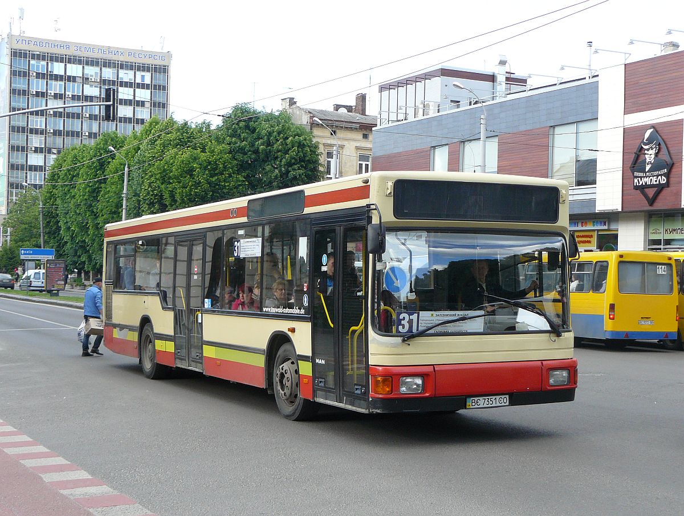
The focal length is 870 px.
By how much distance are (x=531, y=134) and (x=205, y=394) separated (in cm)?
2555

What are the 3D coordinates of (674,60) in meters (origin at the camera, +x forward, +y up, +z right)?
(29.08, 6.58, 11.07)

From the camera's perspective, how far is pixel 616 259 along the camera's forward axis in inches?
851

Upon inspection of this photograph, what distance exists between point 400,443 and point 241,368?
10.6 feet

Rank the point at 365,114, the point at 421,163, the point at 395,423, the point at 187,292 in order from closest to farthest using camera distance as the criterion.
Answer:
the point at 395,423
the point at 187,292
the point at 421,163
the point at 365,114

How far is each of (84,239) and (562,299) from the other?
6733 cm

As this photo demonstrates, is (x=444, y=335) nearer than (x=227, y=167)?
Yes

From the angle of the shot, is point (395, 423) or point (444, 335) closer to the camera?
point (444, 335)

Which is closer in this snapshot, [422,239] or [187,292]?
[422,239]

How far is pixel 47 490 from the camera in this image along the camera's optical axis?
6.74 meters

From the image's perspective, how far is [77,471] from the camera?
24.1ft

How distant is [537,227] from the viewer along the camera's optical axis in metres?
9.00

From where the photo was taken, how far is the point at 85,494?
21.6 ft

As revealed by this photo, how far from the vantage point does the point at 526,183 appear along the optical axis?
901 cm

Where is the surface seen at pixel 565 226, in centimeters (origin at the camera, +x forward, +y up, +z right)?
(917, 33, 234)

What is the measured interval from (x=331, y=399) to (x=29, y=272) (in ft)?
226

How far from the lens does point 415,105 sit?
46750 mm

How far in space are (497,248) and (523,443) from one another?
194cm

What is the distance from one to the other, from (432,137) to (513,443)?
3317 centimetres

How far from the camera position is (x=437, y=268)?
8.42 m

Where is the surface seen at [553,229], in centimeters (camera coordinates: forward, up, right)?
(910, 30, 220)

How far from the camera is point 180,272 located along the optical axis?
13406mm

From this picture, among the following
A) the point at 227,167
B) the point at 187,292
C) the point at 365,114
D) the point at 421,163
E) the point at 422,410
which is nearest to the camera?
the point at 422,410
